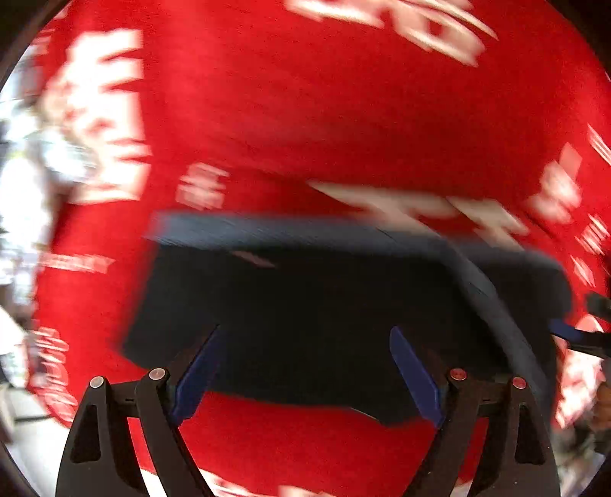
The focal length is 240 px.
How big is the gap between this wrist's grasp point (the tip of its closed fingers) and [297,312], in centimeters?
9.9

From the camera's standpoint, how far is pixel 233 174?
0.30 m

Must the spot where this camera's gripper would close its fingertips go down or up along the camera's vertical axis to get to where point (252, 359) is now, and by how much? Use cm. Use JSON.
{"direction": "down", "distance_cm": 6.2}

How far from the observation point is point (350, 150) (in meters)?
0.27

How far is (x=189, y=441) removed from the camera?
0.19 meters

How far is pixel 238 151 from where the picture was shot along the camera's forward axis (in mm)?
289

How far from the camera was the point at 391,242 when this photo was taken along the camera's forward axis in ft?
0.85

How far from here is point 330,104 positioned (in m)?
0.22

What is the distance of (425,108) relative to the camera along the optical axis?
0.20m

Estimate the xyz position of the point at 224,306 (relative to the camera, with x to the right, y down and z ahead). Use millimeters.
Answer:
(-85, 47, 227)

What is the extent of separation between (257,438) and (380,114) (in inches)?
14.71

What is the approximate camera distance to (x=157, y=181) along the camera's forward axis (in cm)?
30.5

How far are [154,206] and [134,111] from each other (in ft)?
0.52

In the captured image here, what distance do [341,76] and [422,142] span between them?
12.3 cm

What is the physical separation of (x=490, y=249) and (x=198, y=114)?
17.81 inches

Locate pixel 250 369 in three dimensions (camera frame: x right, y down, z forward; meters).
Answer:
(-0.055, 0.106, 0.206)

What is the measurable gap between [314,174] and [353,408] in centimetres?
27.9

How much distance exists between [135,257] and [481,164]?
493 millimetres

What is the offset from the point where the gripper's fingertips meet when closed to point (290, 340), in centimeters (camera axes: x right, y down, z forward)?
(-1.7, 4.3, 8.7)

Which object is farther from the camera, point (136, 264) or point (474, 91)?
point (136, 264)

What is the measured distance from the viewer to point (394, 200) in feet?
0.98

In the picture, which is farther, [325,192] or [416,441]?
[325,192]

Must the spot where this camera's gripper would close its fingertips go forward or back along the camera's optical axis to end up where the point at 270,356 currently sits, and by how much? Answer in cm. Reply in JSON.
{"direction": "forward", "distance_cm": 8.1}

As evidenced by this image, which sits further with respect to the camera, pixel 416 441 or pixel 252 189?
pixel 252 189

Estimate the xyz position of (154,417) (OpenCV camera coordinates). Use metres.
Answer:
(-0.045, 0.047, 0.047)
